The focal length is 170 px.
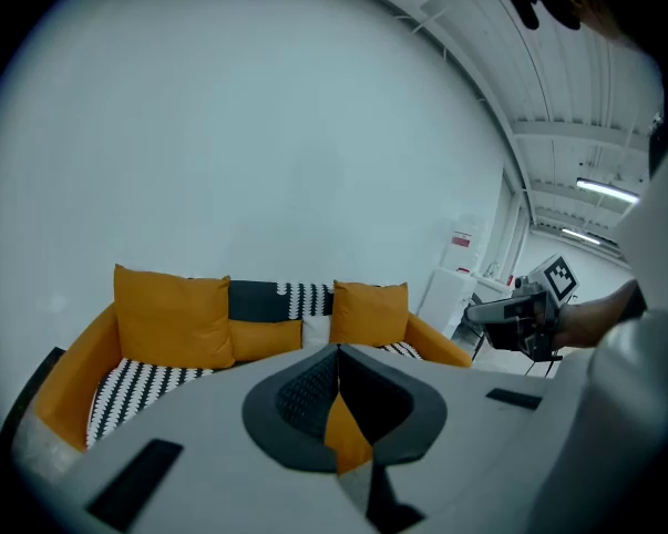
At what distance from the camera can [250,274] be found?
2.483 feet

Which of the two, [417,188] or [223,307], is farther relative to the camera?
[417,188]

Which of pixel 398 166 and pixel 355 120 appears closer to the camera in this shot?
pixel 355 120

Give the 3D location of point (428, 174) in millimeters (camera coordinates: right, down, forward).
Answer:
(658, -646, 983)

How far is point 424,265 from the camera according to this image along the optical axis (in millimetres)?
1259

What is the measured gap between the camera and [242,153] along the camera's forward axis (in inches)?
22.32

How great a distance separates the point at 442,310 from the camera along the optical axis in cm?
120.8

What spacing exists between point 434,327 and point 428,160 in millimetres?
1315

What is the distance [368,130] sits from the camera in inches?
28.80

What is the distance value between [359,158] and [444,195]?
814 millimetres

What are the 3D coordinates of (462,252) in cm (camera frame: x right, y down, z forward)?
(101.8, -11.4, 112.9)

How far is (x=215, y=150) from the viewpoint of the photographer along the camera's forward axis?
0.515 meters

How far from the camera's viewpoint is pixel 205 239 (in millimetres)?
621

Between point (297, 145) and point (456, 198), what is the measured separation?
52.94 inches

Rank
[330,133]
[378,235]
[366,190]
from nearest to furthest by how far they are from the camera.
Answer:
1. [330,133]
2. [366,190]
3. [378,235]

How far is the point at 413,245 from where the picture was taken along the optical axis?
3.715 feet

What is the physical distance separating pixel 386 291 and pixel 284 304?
54.7cm

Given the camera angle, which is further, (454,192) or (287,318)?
(454,192)

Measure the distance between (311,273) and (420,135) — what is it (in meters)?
1.137

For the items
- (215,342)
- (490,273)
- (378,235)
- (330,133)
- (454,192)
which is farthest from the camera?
(490,273)

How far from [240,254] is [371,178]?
0.773m

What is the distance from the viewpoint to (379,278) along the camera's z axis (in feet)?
3.618

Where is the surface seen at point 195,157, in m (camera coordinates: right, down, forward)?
(-0.567, -0.441, 0.490)
